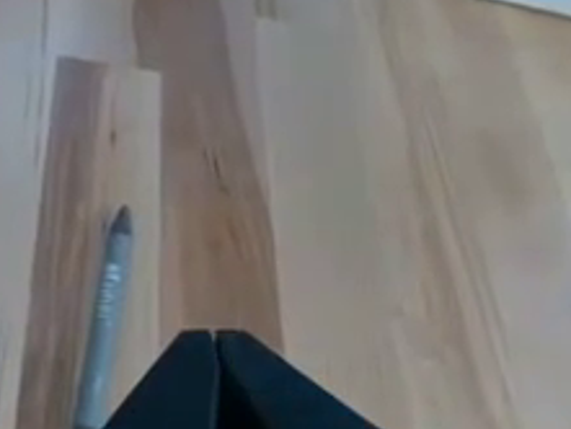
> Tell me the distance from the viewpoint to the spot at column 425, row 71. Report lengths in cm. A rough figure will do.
41 cm
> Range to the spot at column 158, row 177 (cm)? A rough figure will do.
32 cm
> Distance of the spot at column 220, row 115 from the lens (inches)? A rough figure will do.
14 in
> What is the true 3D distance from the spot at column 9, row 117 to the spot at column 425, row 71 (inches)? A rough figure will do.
8 in
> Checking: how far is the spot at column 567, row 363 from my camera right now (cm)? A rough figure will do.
33 cm
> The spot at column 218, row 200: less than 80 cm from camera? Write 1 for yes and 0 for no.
1
